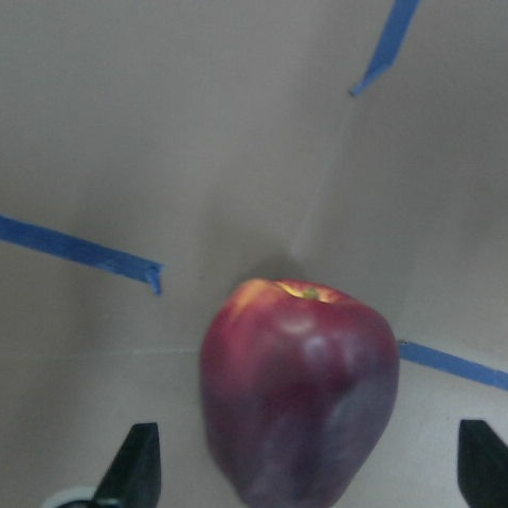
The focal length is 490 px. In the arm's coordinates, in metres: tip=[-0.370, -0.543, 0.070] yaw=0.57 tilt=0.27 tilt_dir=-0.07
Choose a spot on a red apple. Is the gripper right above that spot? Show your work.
Red apple: pixel (301, 359)
Going straight down, the gripper lands at: (296, 413)
Gap right in the image ≈ 0.003 m
Gap up in the image ≈ 0.017 m
Image right, in the arm's axes = (cos(yaw), sin(yaw)) = (cos(0.57), sin(0.57)) = (0.842, 0.540)
Image up, in the arm's axes = (-sin(yaw), cos(yaw)) = (-0.540, 0.842)
Move = gap right · image right + gap up · image up = 0.003 · (0.842, 0.540) + 0.017 · (-0.540, 0.842) = (-0.007, 0.016) m
Goal = tip + move = (-0.370, -0.543) + (-0.007, 0.016) = (-0.377, -0.527) m
Distance to move = √((-0.007)² + 0.016²) = 0.017 m
Lined up (within 0.02 m)? 0.017 < 0.02, so yes
